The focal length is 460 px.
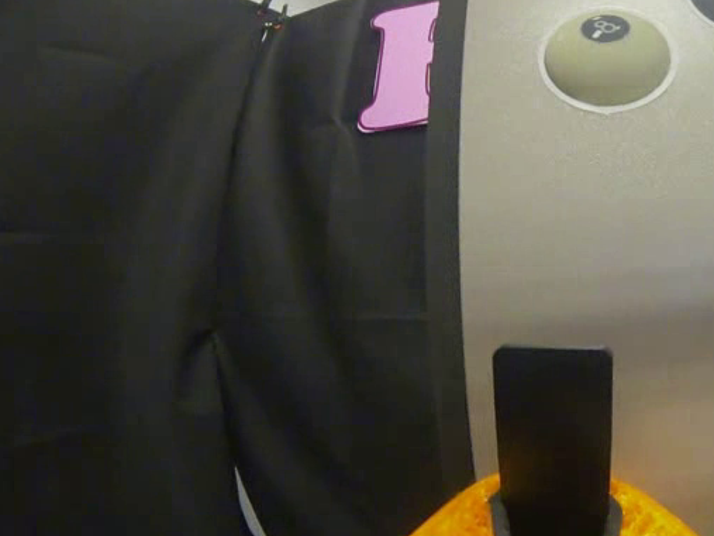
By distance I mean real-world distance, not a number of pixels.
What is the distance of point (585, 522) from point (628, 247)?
0.302 feet

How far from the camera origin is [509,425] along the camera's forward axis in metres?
0.10

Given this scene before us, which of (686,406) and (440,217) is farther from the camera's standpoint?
(440,217)

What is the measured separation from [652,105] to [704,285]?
0.225 feet

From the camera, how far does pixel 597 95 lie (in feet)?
0.40

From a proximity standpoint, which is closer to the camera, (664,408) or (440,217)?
(664,408)

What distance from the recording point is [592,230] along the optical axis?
123mm

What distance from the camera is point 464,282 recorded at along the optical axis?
0.15 meters

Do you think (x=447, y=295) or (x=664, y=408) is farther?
(x=447, y=295)

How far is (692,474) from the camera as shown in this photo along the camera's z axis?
10.2 centimetres

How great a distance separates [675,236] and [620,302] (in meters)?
0.03

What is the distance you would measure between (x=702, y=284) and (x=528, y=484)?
0.274 ft

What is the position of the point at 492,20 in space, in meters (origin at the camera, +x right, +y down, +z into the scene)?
(0.040, -0.107, 0.144)

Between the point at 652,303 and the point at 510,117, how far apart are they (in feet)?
0.28

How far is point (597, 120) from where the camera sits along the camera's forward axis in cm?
12.2

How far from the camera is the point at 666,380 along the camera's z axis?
10.8 cm

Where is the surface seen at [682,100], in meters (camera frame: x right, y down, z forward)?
(0.095, -0.063, 0.106)

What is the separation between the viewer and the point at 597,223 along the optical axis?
0.399 ft

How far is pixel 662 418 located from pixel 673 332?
0.108ft

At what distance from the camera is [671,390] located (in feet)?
0.35

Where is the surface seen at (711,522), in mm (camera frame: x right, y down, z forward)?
(110, 103, 96)
